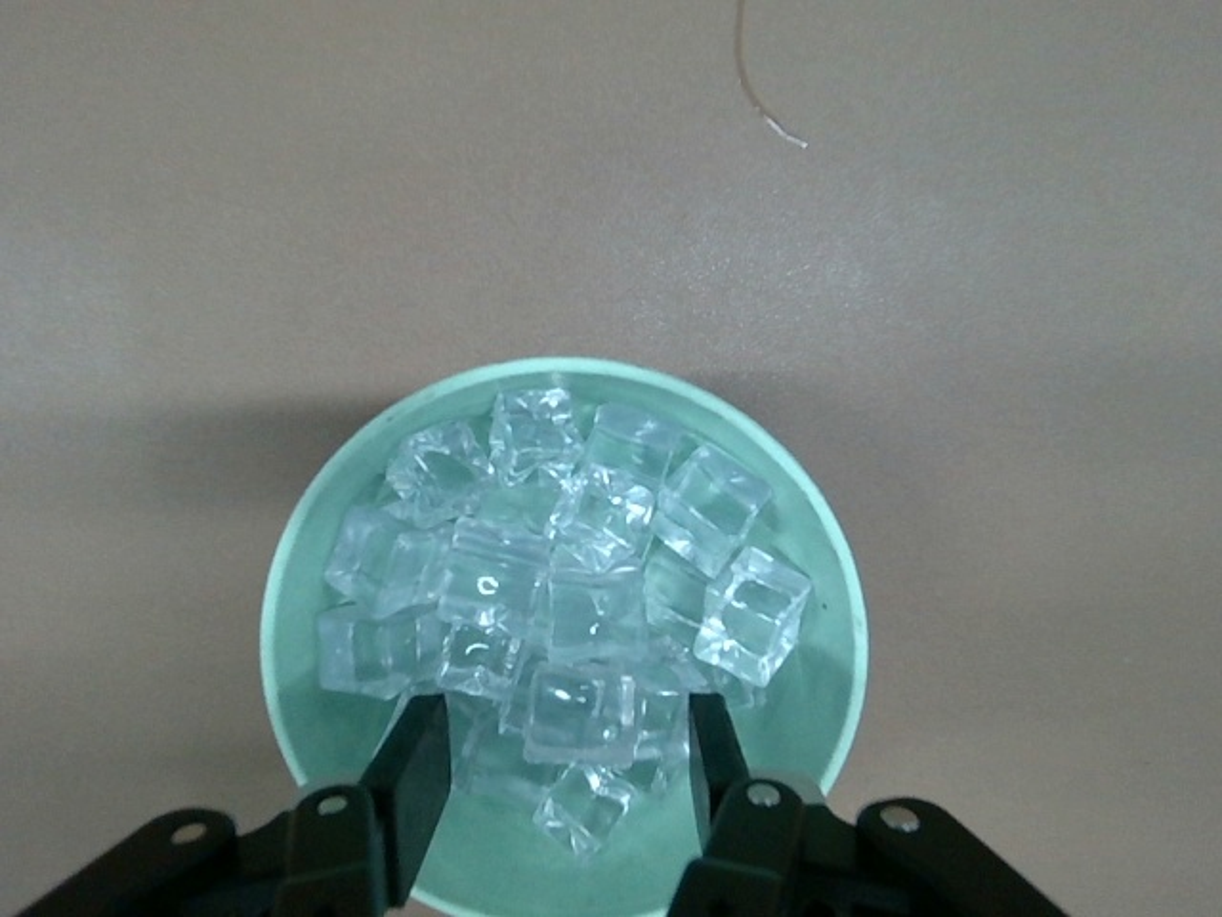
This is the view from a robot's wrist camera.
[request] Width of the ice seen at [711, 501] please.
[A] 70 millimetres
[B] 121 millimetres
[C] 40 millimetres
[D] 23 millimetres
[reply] D
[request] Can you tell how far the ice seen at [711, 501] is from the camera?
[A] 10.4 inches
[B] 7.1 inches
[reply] B
